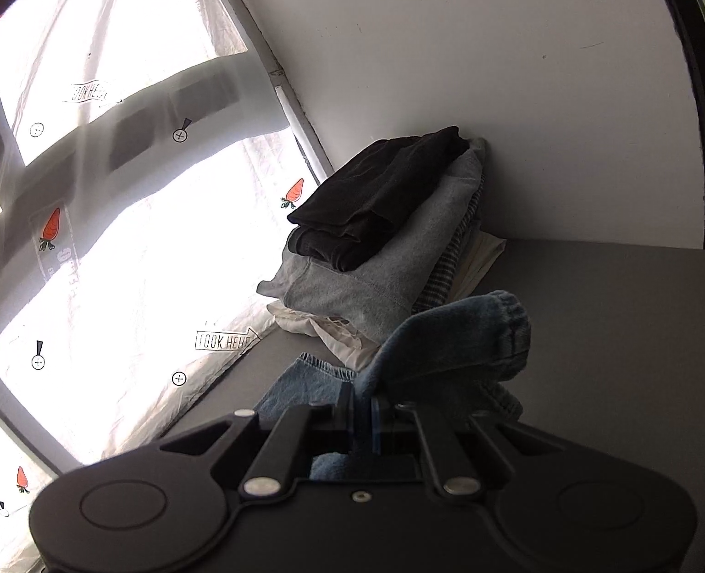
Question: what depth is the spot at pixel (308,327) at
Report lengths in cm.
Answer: 54.0cm.

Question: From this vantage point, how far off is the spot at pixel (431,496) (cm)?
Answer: 5.2cm.

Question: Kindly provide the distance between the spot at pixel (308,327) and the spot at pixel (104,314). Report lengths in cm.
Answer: 36.8cm.

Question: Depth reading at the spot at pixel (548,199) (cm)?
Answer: 45.1cm.

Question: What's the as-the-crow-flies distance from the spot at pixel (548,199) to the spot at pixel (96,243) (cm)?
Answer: 73.6cm.

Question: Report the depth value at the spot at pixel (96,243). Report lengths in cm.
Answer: 45.8cm.

